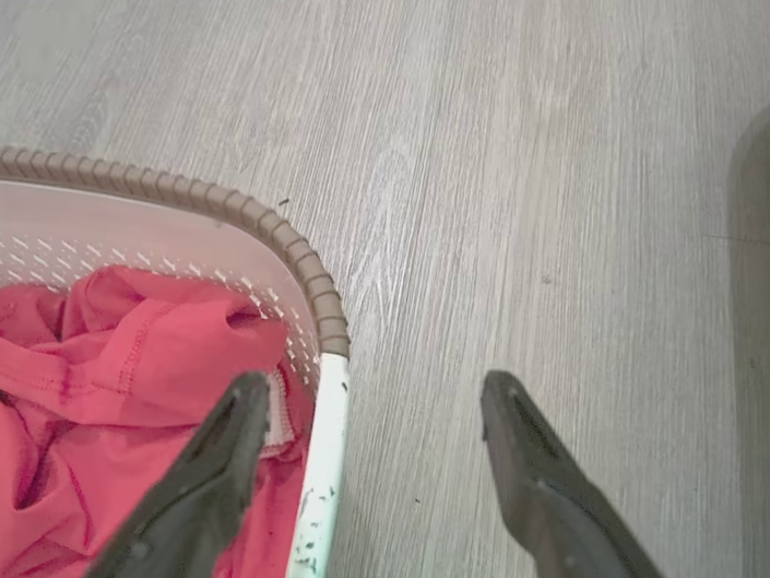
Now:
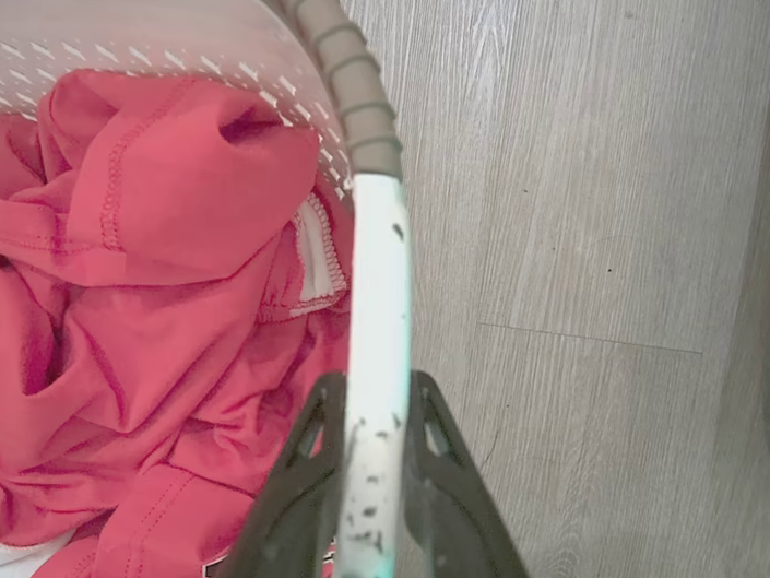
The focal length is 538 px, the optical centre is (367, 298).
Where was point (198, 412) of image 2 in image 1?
out of view
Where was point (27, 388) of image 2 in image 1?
moved
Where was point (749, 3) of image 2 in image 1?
[692, 278]
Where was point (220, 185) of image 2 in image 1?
moved
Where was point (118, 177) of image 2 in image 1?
moved
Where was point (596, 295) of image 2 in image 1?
out of view
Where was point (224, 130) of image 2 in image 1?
moved
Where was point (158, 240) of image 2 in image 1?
moved
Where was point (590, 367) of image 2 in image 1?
out of view
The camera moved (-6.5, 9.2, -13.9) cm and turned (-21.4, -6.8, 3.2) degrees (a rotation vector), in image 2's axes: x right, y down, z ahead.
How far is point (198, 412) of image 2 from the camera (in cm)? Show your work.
In image 1: out of view, so can't triangulate
Depth ~ 20.8 cm
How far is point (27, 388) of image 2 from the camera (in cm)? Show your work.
In image 1: it moved, so can't triangulate
Depth ~ 19.0 cm
